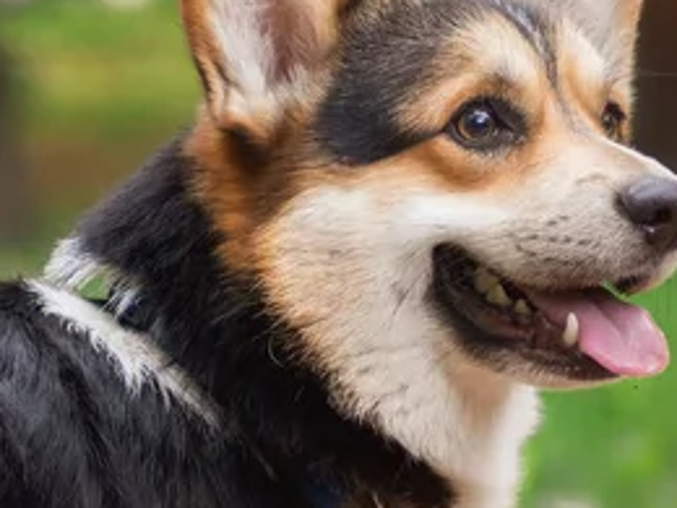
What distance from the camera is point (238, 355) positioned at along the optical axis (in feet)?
12.3

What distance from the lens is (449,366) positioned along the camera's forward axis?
3.89m

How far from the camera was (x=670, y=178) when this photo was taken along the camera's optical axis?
3805 millimetres

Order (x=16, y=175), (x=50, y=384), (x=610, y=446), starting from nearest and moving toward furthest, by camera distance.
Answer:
(x=50, y=384) → (x=610, y=446) → (x=16, y=175)

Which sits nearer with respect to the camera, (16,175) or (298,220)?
(298,220)

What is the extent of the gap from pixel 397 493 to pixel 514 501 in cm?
33

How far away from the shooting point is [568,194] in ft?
12.5

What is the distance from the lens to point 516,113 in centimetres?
393

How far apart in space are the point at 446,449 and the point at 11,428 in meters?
0.81

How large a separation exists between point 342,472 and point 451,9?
88cm

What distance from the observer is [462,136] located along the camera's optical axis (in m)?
3.89

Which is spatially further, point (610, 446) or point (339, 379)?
point (610, 446)

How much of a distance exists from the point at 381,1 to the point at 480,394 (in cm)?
74

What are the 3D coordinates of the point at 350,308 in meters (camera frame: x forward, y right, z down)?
(3.81, 0.02, 0.09)

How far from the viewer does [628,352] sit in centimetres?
387

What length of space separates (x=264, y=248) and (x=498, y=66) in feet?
1.78

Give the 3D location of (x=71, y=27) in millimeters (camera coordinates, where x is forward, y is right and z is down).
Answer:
(33614, -3946, -3358)

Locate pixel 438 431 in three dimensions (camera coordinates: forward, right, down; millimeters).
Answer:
(3885, 174, 307)

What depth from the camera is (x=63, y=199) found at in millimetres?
20005

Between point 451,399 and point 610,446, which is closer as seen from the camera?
point 451,399

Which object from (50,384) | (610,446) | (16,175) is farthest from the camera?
(16,175)

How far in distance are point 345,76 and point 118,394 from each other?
2.36ft

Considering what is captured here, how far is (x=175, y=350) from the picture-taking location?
375 centimetres
